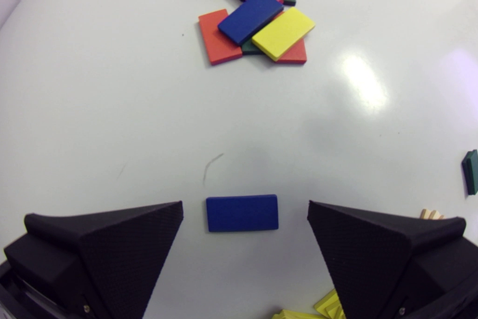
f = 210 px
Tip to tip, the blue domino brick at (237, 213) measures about 42 millimeters.
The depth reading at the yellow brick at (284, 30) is 117 millimeters.
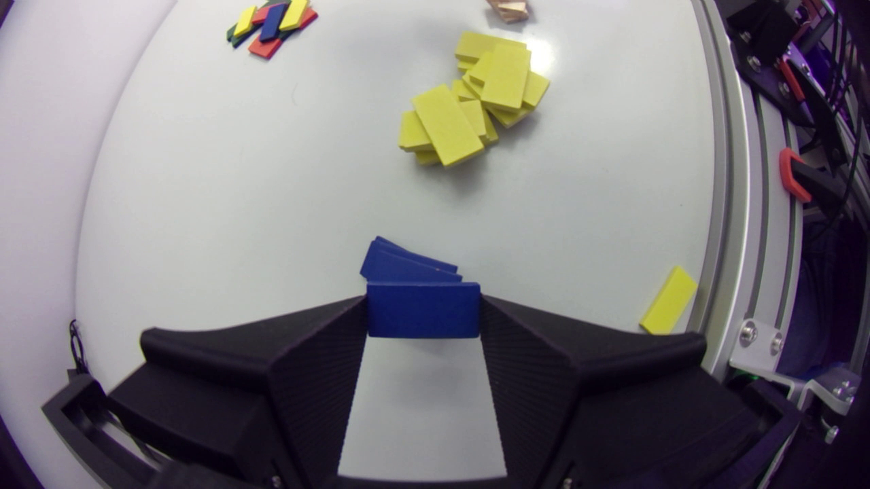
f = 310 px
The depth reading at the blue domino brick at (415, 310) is 138 millimeters.
